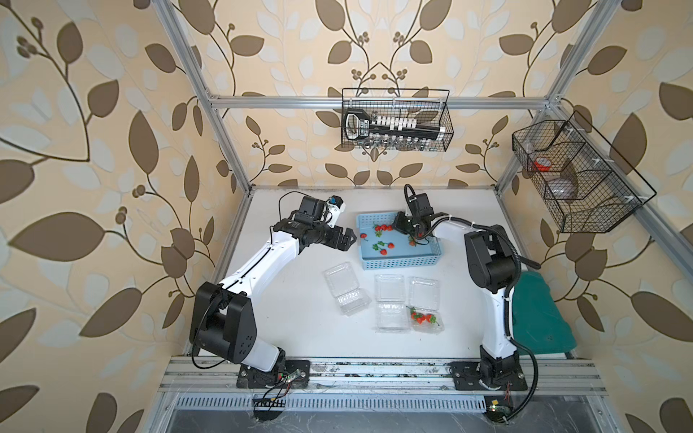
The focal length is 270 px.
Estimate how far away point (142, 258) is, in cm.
68.5
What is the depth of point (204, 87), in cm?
91.2
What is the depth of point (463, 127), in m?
1.04
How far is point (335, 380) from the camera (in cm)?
75.0
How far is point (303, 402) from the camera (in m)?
0.72
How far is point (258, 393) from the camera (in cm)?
74.2
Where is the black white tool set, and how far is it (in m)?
(373, 131), 0.874 m
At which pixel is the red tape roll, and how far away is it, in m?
(541, 164), 0.829 m
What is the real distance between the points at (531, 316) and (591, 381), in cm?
21.2
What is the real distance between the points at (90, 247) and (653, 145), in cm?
129.2
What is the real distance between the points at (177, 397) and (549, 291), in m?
1.16
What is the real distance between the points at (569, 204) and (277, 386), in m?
1.05
